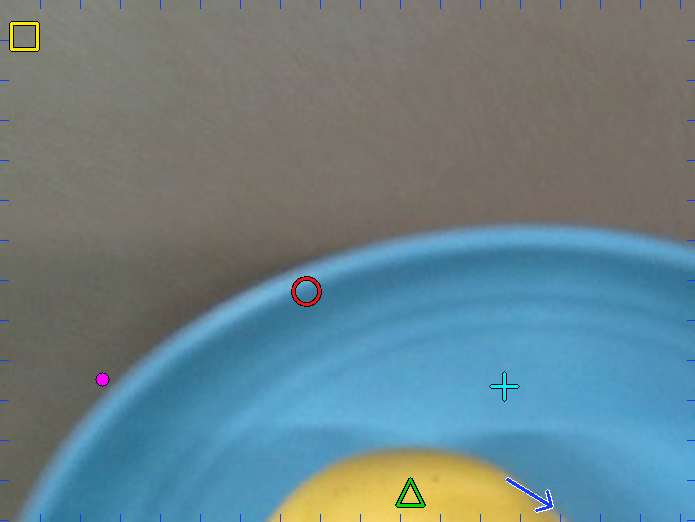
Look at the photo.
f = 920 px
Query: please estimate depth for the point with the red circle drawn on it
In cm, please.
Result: 15.5
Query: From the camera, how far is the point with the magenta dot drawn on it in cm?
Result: 18.2
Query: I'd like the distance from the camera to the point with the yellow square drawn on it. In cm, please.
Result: 17.5
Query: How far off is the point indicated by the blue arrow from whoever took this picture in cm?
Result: 16.0
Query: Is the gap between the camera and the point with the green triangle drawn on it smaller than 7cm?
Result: no
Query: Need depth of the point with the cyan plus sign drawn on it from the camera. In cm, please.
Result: 15.8
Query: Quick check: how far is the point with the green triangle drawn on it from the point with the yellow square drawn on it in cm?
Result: 10.4
